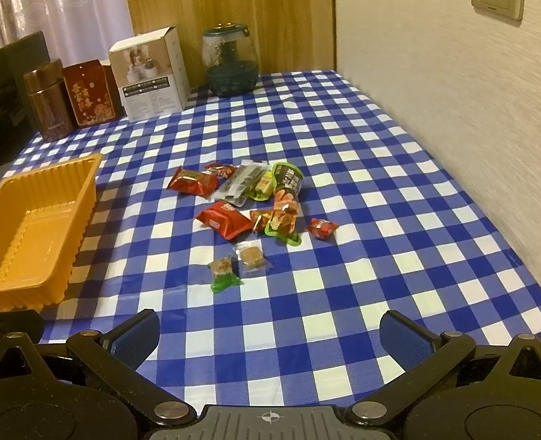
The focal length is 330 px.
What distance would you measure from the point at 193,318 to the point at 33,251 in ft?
0.974

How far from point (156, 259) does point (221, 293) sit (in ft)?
0.328

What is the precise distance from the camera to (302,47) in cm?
80.5

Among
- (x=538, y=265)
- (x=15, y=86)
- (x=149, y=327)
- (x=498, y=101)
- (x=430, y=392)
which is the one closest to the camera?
(x=430, y=392)

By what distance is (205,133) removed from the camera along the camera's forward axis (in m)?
0.619

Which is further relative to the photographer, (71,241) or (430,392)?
(71,241)

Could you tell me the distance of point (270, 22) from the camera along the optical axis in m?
0.748

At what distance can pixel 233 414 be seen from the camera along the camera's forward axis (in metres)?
0.055

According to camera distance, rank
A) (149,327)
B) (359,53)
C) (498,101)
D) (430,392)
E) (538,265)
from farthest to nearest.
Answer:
(359,53) > (498,101) > (538,265) > (149,327) > (430,392)

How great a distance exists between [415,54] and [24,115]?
105.9cm

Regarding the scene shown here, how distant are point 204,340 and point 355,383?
0.462 feet

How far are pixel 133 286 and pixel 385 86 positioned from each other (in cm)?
57.3

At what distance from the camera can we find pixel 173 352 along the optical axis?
28.4cm

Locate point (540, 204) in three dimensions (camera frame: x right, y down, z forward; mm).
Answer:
(293, -20, 280)

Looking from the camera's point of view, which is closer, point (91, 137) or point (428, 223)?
point (428, 223)

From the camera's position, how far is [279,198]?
392mm

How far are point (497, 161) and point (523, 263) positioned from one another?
0.418 feet

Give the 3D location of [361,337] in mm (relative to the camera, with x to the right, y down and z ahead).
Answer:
(81, 103, 280)

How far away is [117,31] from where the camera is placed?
1351 millimetres

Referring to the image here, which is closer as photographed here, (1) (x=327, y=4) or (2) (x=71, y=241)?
(2) (x=71, y=241)

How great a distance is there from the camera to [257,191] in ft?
1.462

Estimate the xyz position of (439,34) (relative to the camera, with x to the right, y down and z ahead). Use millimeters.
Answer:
(243, -270, 389)

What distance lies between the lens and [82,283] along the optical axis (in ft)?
1.180
